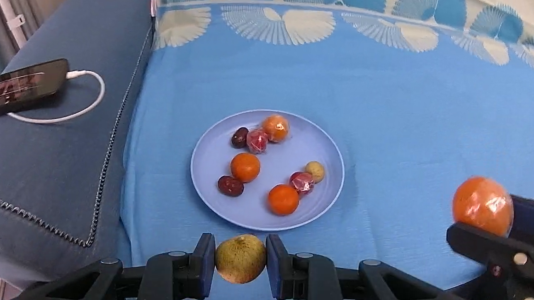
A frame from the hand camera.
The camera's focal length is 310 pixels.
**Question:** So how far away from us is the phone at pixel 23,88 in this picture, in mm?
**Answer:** About 281 mm from the camera.

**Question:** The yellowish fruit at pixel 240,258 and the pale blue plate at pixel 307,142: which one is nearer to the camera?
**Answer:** The yellowish fruit is in front.

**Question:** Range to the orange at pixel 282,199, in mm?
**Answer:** Close to 357 mm.

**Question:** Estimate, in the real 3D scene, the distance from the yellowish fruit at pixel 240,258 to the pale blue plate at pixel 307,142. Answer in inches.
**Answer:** Approximately 13.1 in.

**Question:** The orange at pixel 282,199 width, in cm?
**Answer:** roughly 3.7 cm

